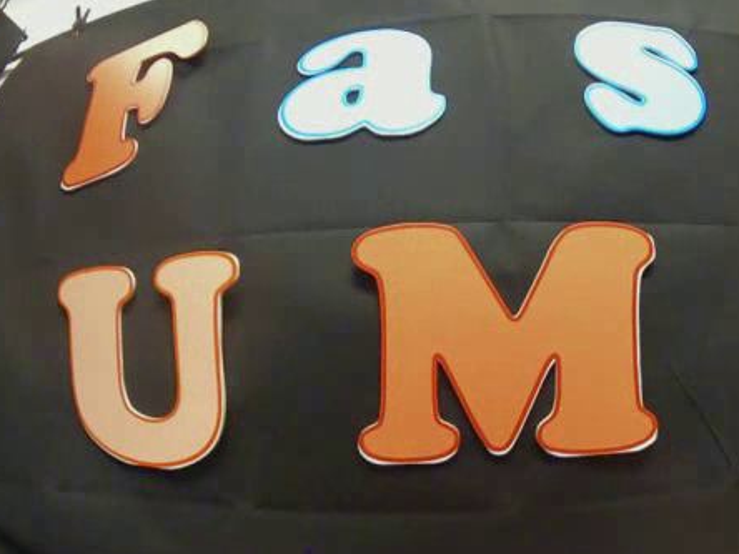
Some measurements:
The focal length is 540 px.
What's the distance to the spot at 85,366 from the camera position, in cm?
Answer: About 73.3 cm.
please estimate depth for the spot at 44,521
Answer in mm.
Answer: 708 mm or so.
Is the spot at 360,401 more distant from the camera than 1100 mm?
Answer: no
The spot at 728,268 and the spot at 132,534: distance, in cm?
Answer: Approximately 99.8 cm.
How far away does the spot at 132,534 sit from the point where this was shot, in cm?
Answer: That's 68.6 cm.
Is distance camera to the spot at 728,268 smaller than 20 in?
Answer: no
